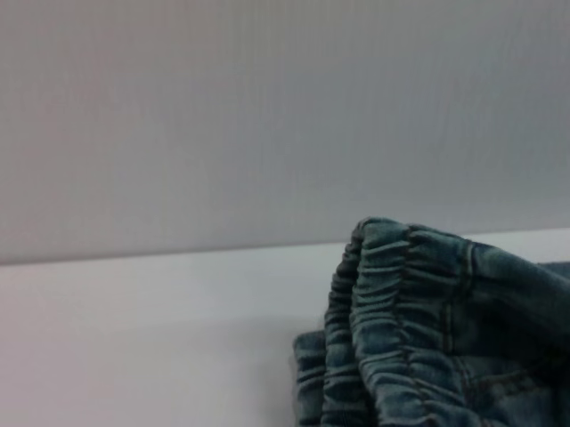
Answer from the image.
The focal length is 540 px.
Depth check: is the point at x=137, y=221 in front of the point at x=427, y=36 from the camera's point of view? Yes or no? no
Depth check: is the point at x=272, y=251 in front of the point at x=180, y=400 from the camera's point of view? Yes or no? no
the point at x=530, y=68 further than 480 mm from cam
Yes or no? no
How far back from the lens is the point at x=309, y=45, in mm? 255 mm
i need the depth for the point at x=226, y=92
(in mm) 266 mm
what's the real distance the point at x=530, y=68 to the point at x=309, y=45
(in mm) 112 mm
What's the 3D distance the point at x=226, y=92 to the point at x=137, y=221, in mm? 95 mm
